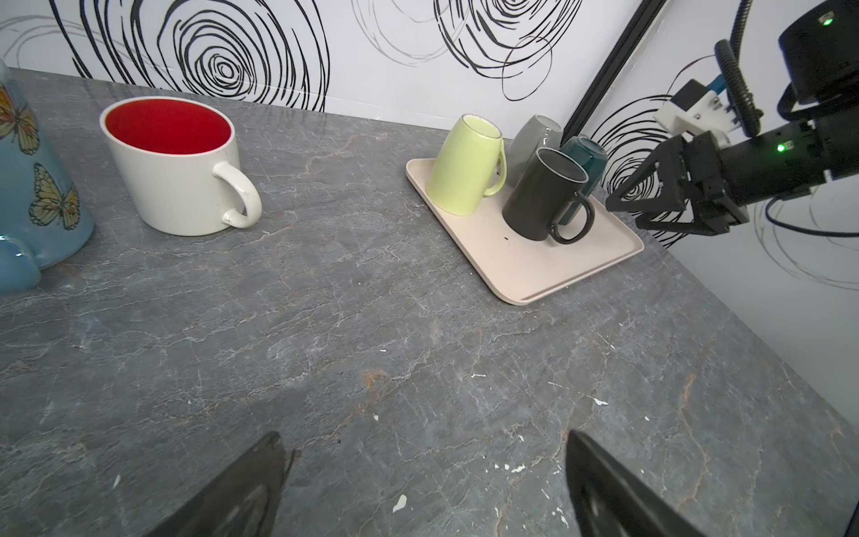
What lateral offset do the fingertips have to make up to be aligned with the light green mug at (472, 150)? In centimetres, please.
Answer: 5.7 centimetres to the right
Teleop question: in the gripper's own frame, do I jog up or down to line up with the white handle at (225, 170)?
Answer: up
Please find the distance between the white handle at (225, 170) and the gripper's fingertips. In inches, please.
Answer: 10.1 inches
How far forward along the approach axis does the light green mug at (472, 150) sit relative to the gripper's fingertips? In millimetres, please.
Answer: 334 millimetres
